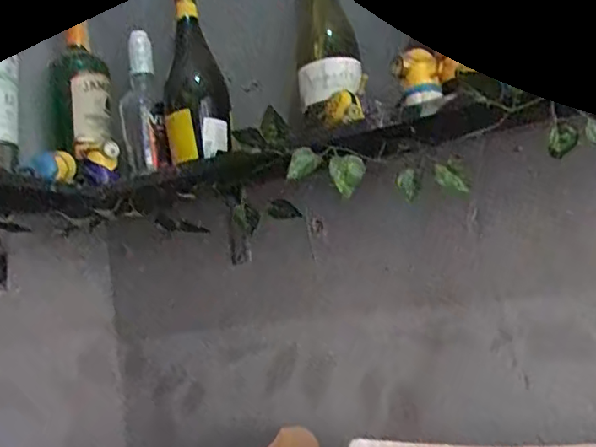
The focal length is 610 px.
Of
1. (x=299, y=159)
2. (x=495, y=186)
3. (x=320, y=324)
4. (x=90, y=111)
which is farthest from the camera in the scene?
(x=90, y=111)

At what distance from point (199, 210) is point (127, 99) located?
18.3cm

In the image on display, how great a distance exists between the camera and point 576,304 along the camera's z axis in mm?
699

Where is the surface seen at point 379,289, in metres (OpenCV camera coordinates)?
(0.106, 0.086, 0.788)

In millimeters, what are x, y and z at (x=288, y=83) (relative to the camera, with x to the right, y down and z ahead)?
(-14, -201, 873)

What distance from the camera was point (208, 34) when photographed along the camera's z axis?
857 mm

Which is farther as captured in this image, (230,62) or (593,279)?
(230,62)

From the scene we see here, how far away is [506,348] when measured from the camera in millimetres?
724

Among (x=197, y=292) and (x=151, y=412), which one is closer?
(x=197, y=292)

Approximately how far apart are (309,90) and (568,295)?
394mm

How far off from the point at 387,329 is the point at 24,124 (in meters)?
0.580

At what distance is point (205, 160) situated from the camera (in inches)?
32.32

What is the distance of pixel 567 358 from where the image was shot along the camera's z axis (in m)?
0.701

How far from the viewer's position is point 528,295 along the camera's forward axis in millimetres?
717

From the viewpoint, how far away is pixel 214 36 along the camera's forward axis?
2.819ft

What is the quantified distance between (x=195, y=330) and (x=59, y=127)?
0.371 m

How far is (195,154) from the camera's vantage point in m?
0.807

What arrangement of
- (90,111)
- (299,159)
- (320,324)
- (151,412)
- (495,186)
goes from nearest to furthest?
(299,159) → (495,186) → (320,324) → (90,111) → (151,412)

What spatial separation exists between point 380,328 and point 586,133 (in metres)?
0.360

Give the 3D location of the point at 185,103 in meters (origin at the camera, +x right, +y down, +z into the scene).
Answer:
(-0.155, -0.165, 0.835)

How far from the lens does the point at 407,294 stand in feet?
2.533

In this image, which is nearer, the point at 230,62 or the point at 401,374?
the point at 401,374

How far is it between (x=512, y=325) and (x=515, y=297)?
0.110 ft
